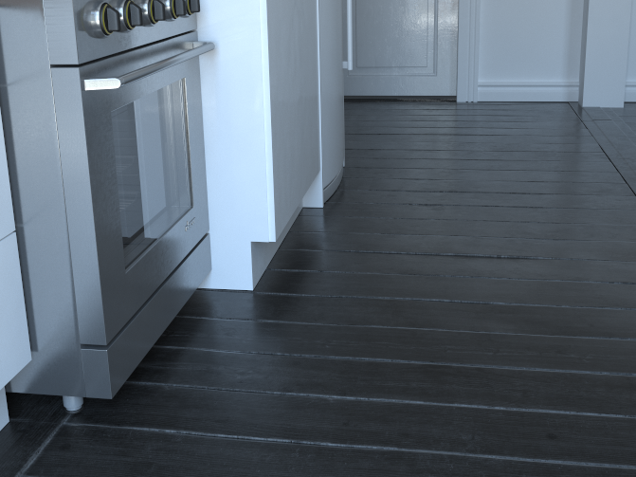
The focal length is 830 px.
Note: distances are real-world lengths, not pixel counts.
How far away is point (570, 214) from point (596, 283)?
620mm

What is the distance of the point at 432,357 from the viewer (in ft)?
6.28

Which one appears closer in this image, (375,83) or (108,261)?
(108,261)

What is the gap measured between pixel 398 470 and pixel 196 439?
390 mm

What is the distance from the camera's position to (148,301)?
183 cm

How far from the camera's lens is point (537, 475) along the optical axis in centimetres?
149

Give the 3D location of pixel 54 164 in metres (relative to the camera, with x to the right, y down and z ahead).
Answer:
(-0.48, -0.13, 1.50)

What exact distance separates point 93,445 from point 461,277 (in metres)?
1.16

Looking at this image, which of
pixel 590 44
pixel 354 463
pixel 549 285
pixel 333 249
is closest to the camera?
pixel 354 463

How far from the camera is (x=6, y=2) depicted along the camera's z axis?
1416mm

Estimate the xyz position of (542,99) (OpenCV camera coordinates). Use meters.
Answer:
(1.34, -0.83, 4.95)

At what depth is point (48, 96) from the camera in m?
1.46

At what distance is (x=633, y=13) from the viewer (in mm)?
4730

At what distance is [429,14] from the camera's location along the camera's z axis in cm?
496

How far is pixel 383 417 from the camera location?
1678mm

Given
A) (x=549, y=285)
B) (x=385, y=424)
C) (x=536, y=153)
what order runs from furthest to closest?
(x=536, y=153) > (x=549, y=285) > (x=385, y=424)

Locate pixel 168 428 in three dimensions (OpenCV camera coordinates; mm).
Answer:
(-293, 370, 1655)

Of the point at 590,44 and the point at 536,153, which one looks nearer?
the point at 536,153

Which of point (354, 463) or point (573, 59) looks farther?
point (573, 59)

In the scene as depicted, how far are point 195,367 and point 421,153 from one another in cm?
215

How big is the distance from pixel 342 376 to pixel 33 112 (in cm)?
85

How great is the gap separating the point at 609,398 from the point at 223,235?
1.06 m

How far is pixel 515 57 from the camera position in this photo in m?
4.91
